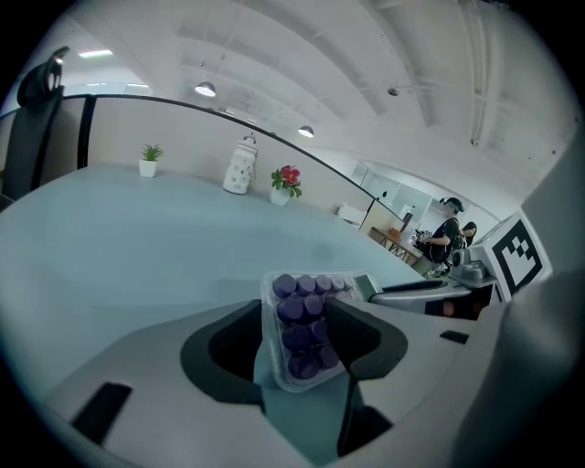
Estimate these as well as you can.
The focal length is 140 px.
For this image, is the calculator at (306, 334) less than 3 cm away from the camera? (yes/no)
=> no
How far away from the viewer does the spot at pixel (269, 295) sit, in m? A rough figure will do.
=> about 0.10 m
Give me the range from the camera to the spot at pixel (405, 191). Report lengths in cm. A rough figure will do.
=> about 380 cm
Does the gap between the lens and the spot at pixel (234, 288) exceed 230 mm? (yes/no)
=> no
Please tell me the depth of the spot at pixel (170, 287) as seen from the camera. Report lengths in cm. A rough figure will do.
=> about 10 cm
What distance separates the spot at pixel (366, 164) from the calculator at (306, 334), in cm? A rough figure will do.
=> about 554 cm
